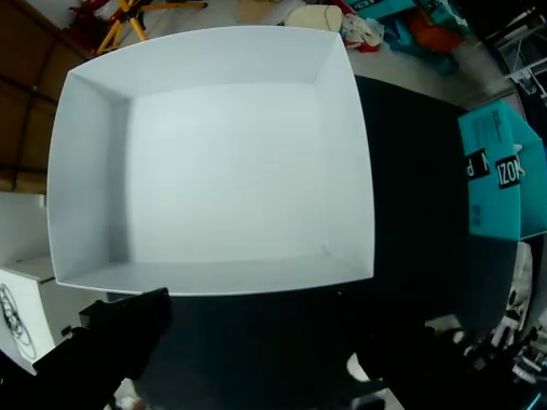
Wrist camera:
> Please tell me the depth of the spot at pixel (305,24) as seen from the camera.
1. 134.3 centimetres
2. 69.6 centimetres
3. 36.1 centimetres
3
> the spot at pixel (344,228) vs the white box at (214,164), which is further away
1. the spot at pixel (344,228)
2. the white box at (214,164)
2
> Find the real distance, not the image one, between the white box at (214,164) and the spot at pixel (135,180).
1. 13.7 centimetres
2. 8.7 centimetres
1
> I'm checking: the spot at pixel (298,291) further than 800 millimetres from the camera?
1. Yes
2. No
2
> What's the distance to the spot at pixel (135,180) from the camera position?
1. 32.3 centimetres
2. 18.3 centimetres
1
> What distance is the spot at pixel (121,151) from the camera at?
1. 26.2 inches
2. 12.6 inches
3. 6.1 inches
2
